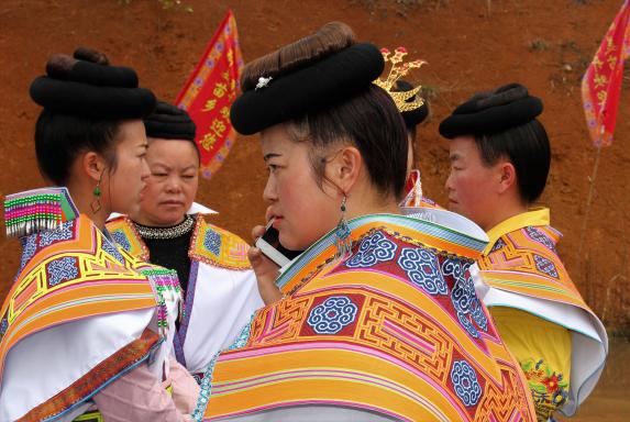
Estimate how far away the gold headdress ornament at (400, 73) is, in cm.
239.6
